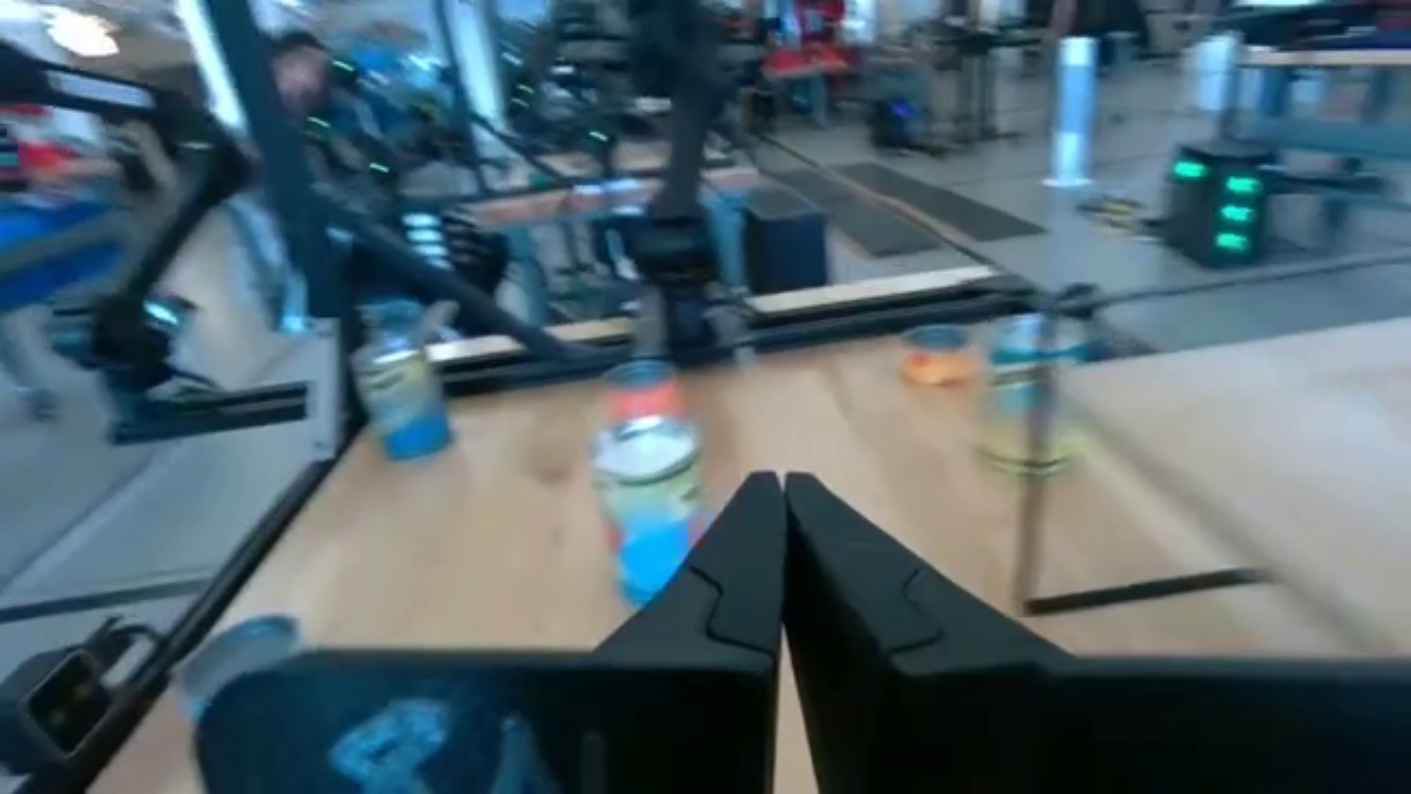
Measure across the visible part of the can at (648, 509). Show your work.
Real size ≈ 5.5 cm
Edge pixels: (605, 512), (699, 506)
Size in the image = √((699 - 605)² + (512 - 506)²) = 94 px
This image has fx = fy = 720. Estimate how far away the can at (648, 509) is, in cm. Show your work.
Distance from the camera = focal length × real size / size in the image = 720 × 5.5 / 94 = 42.1 cm
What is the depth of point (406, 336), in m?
0.664
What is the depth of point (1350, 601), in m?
0.190
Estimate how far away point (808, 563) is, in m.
0.083
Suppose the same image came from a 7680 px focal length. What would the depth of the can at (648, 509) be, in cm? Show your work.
Distance from the camera = focal length × real size / size in the image = 7680 × 5.5 / 94 = 449.4 cm
